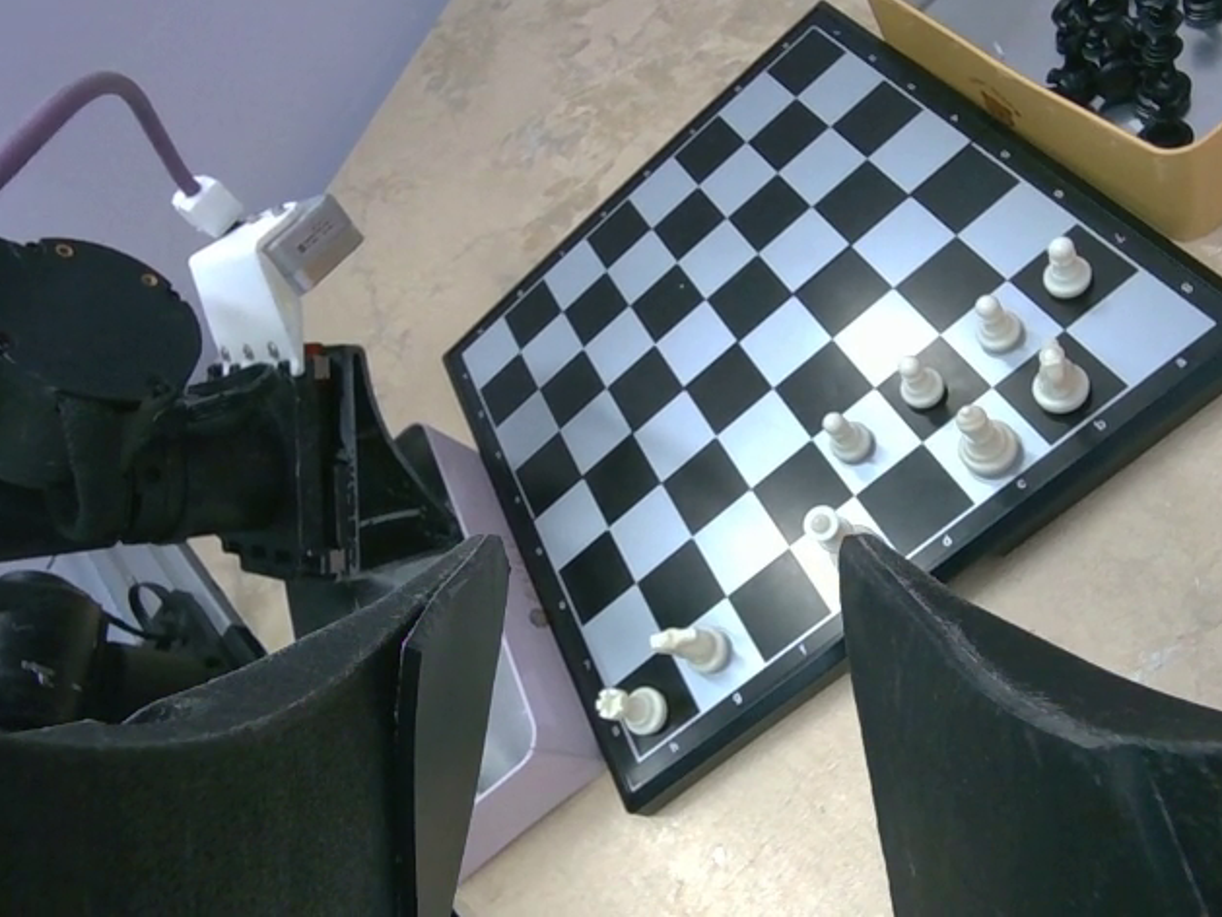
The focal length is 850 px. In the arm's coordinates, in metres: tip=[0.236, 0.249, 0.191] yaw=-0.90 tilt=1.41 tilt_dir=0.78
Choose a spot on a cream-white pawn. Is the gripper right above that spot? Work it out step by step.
Cream-white pawn: pixel (1061, 377)
Spot straight below the gripper: (945, 711)
Error right in the image: about 0.059 m
Error up in the image: about 0.095 m
Image right, in the arm's axes = (cos(yaw), sin(yaw)) = (cos(-0.90), sin(-0.90)) = (0.622, -0.783)
Image up, in the arm's axes = (-sin(yaw), cos(yaw)) = (0.783, 0.622)
Move = error right * image right + error up * image up = 0.059 * (0.622, -0.783) + 0.095 * (0.783, 0.622) = (0.111, 0.013) m
New position = tip + move = (0.236, 0.249) + (0.111, 0.013) = (0.347, 0.262) m
Length of the move = sqrt(0.111^2 + 0.013^2) = 0.112 m
Lined up (within 0.02 m)? 0.112 >= 0.02, so no
